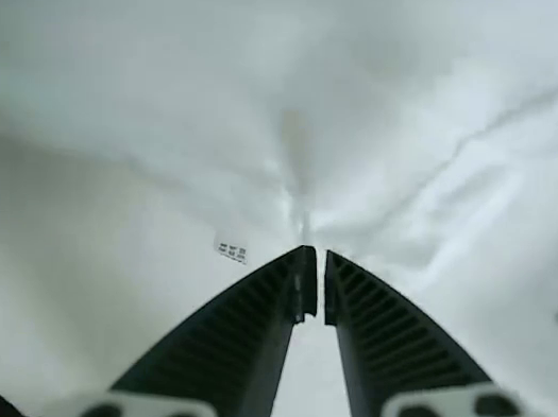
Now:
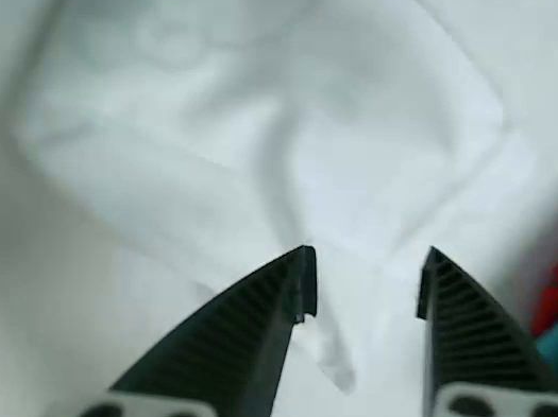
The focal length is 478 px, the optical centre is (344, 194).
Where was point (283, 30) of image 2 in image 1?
out of view
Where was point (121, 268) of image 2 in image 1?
[111, 187]
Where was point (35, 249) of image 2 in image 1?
[5, 158]
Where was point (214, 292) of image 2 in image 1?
[226, 223]
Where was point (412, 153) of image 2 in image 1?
[511, 51]
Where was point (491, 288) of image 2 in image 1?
out of view
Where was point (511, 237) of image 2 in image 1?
out of view
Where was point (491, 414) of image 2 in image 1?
on the gripper
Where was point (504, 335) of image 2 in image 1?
on the gripper
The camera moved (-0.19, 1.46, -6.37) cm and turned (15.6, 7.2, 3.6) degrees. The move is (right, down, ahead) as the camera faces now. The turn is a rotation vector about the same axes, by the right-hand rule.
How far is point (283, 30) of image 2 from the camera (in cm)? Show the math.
Same point in image 1: out of view, so can't triangulate
Depth by eye ≈ 20.1 cm
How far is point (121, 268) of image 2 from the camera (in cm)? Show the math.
Same point in image 1: (111, 187)
Lens distortion: small
Corrected for the turn = (111, 187) rotated by (-15.6, -7.2, -3.6) degrees = (24, 343)
Parallax in x = 24 − 121 = -97 px
Pixels from centre = 24 − 344 = -320 px
Depth = (focal length × move right − pixels from centre × move ahead) ÷ parallax = (478 × (-0.19) − (-320) × (-6.37)) ÷ (-97) = (-90.82 − 2038.4) ÷ (-97) = -2129.22 ÷ (-97) = 22.0 cm
